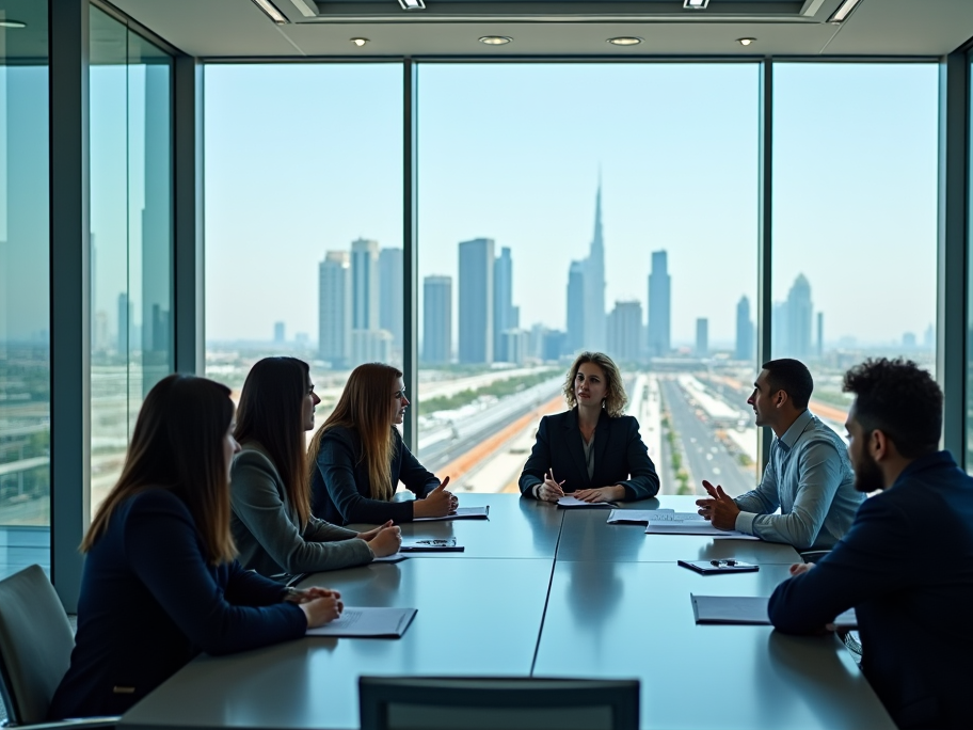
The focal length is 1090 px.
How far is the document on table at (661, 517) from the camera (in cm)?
434.4
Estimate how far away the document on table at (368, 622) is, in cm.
266.4
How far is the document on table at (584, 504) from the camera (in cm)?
471.5
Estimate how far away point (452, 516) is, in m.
4.410
